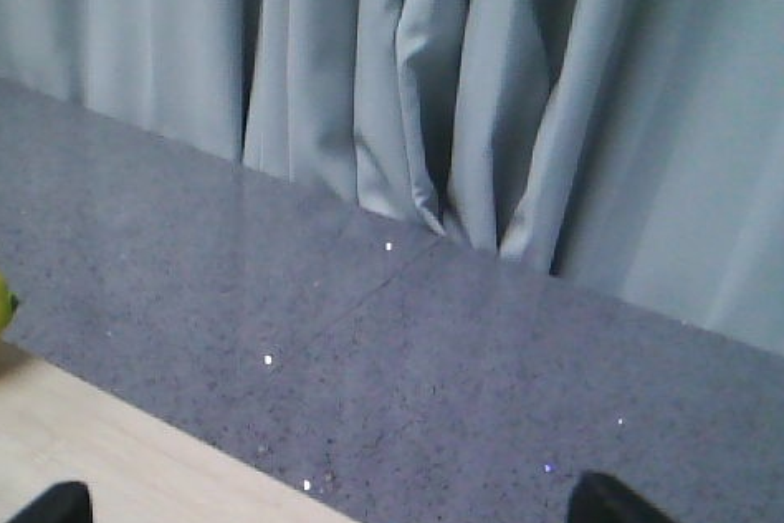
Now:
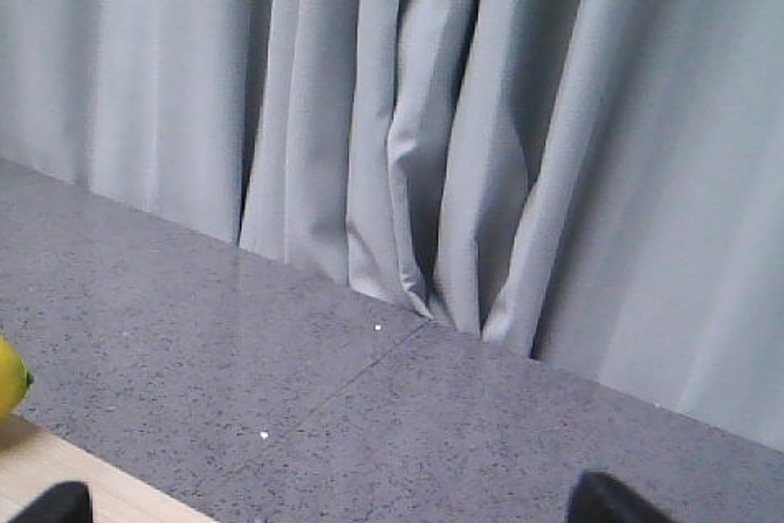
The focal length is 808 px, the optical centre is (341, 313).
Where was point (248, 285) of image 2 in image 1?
[252, 204]
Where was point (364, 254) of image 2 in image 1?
[373, 168]
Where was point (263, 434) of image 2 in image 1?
[268, 358]
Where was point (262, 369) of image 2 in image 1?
[266, 291]
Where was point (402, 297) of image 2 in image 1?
[414, 213]
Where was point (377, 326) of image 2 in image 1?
[388, 245]
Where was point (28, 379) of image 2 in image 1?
[14, 302]
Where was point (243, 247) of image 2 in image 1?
[247, 164]
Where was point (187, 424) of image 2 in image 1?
[188, 349]
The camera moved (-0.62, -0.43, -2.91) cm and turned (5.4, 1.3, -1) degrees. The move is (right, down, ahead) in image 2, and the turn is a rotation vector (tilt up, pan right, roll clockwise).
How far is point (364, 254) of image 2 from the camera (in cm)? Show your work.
In image 1: (373, 168)
Lens distortion: small
Corrected for the turn = (373, 168) rotated by (-5.4, -1.3, 1) degrees = (356, 246)
Shift in x = 356 - 364 = -8 px, too small to triangulate
Estimated depth ≈ 69.3 cm
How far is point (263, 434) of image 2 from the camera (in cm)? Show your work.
In image 1: (268, 358)
Lens distortion: small
Corrected for the turn = (268, 358) rotated by (-5.4, -1.3, 1) degrees = (247, 434)
Shift in x = 247 - 263 = -16 px
Pixels from centre = 247 - 341 = -94 px
Depth = (focal length * move right - pixels from centre * move ahead) / shift = (808 * (-0.62) - (-94) * (-2.91)) / (-16) = (-500.96 - 273.54) / (-16) = -774.5 / (-16) = 48.4 cm
